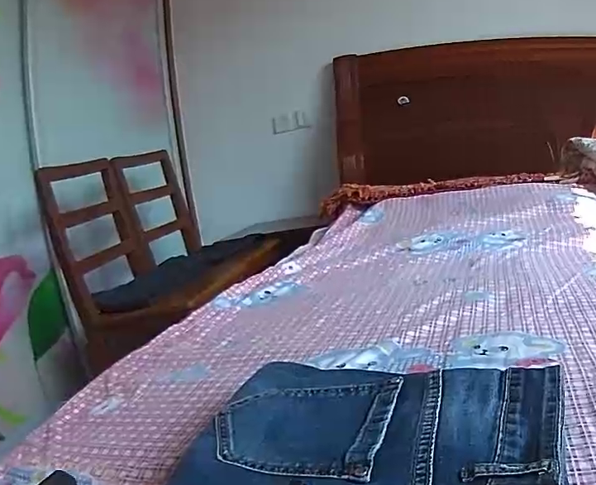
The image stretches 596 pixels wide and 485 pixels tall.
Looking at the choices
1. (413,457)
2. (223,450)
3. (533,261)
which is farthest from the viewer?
(533,261)

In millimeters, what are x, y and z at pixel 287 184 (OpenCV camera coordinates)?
(-53, -255, 2242)

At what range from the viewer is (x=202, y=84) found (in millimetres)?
2294

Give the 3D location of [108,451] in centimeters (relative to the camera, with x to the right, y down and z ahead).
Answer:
(-19.2, 18.5, 44.2)

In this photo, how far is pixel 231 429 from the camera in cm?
36.2

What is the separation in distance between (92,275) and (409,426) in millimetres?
1372

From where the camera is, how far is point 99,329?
49.60 inches

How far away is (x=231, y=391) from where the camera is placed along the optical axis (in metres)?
0.526

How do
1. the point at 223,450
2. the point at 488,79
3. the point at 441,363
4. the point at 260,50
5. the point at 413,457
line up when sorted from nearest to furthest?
1. the point at 413,457
2. the point at 223,450
3. the point at 441,363
4. the point at 488,79
5. the point at 260,50

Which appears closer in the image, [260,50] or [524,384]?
[524,384]

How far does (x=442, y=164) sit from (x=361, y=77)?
1.622ft

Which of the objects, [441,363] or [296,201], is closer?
[441,363]

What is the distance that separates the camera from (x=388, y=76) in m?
1.976

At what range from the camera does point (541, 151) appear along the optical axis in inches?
69.91

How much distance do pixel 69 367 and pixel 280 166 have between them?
3.910 feet

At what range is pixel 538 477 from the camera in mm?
238

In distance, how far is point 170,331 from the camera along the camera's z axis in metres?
0.796

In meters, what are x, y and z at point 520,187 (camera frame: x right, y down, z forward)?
(0.632, -0.181, 1.393)

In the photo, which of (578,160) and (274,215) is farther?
(274,215)

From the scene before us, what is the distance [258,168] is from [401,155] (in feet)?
2.139

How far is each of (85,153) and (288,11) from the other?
1.020 meters

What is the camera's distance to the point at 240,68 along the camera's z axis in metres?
2.224

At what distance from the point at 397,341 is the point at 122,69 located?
6.178 feet
